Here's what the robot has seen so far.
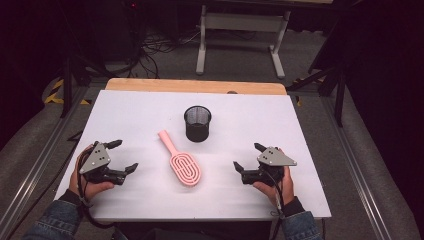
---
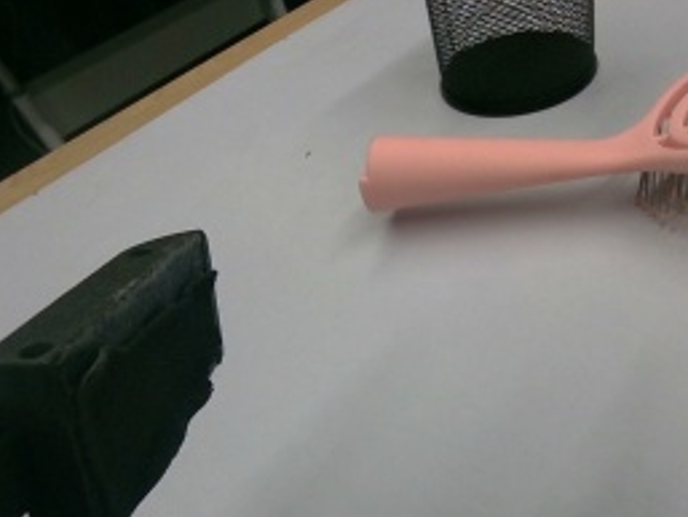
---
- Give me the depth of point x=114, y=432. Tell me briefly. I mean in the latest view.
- About 7.4 cm from the camera.
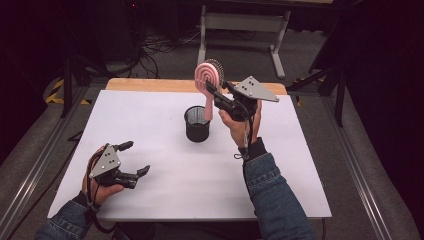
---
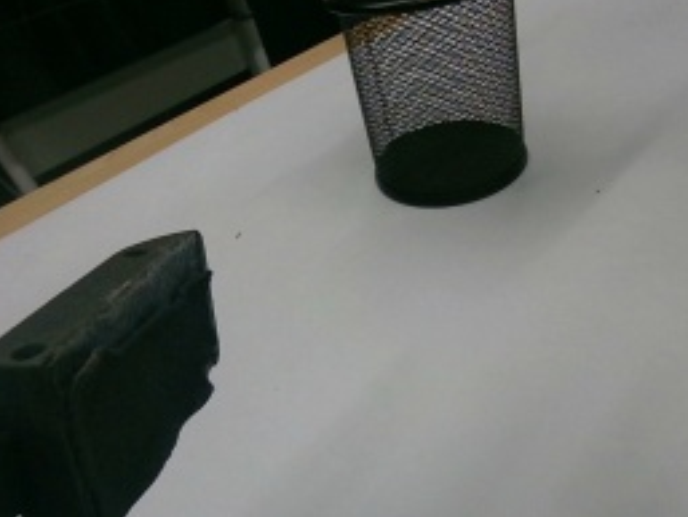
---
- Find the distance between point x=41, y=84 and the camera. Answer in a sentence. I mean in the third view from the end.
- It's 157.4 cm away.
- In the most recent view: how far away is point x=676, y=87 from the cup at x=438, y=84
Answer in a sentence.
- I'd say 18.1 cm.
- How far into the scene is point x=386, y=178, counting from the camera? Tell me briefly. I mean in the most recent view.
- 30.3 cm.
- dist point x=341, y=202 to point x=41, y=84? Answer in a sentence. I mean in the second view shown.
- The distance is about 154.6 cm.
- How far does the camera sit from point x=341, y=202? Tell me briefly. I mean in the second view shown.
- About 27.4 cm from the camera.
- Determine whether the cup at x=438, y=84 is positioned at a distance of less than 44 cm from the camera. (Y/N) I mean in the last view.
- Y
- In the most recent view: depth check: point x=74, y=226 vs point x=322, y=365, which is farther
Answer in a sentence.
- I think point x=74, y=226.
